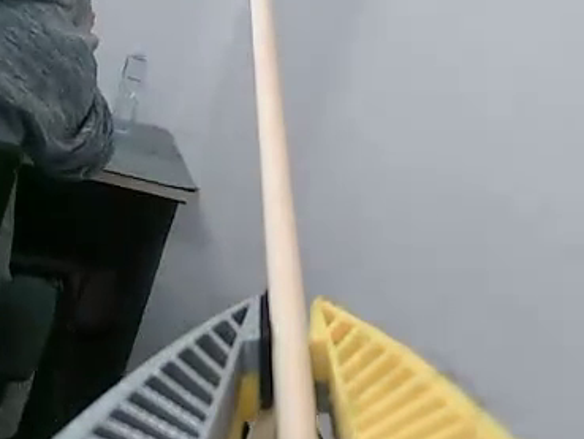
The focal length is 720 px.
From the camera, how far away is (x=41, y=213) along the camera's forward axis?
4.541ft

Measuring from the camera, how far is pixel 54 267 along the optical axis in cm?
143.0

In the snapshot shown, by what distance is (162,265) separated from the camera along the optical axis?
1479 mm

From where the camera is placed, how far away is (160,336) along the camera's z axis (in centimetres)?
151.1

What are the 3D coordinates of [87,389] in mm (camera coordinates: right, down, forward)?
(-420, 348, 1524)

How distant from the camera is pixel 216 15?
1.524 meters

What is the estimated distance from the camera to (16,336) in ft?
2.841

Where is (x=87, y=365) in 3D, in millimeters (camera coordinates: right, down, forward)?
(-415, 296, 1505)

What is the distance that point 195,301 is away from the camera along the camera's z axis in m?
1.468

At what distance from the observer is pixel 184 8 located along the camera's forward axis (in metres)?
1.523

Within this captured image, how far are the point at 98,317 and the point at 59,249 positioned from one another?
0.538ft

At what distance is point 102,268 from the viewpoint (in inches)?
57.00

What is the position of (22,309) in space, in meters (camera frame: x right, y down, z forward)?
(-0.327, 0.109, 0.898)
